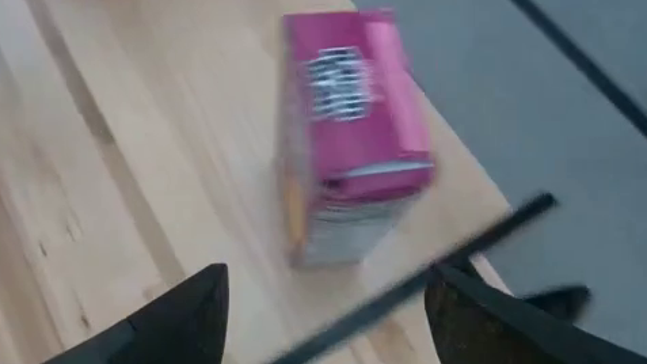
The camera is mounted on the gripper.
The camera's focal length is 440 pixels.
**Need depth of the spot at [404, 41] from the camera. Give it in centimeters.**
It's about 160.2 centimeters away.

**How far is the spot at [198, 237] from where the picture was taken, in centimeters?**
Somewhere near 25.0 centimeters.

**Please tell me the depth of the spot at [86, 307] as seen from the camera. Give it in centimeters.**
The spot at [86, 307] sits about 35.8 centimeters away.

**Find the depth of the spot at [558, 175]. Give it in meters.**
Its depth is about 1.453 meters.

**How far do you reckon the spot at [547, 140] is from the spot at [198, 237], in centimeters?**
They're about 150.2 centimeters apart.

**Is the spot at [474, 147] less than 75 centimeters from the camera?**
No

